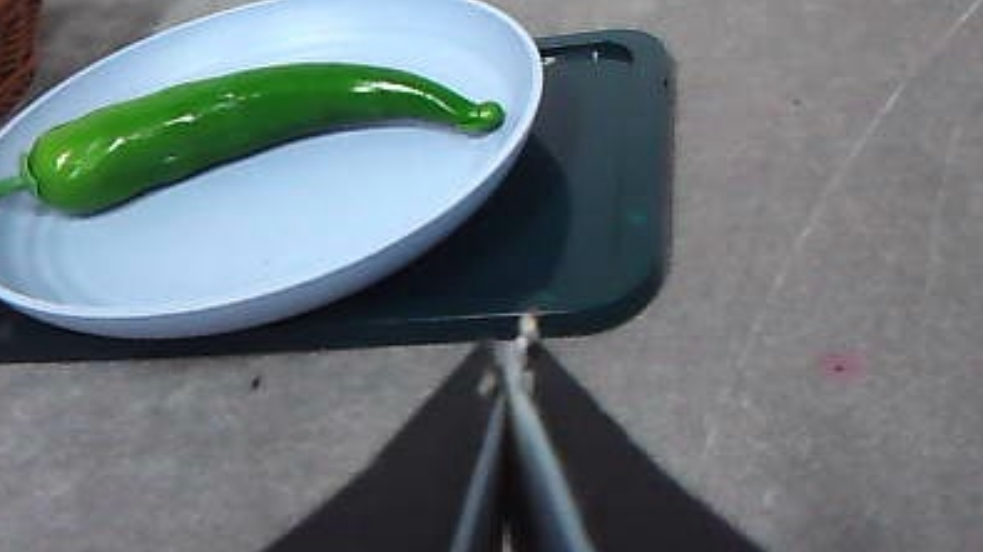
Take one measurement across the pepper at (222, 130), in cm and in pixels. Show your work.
Physical size ≈ 14.6 cm
Edges: (17, 172), (441, 86)
Size in the image = √((441 - 17)² + (172 - 86)²) = 433 px
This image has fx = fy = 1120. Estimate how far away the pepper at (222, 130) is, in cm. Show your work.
Distance = focal length × physical size / size in the image = 1120 × 14.6 / 433 = 37.8 cm
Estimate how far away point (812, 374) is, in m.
0.281
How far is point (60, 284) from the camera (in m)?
0.355
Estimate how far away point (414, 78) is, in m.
0.393
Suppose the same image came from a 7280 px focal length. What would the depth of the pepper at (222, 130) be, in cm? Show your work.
Distance = focal length × physical size / size in the image = 7280 × 14.6 / 433 = 245.5 cm
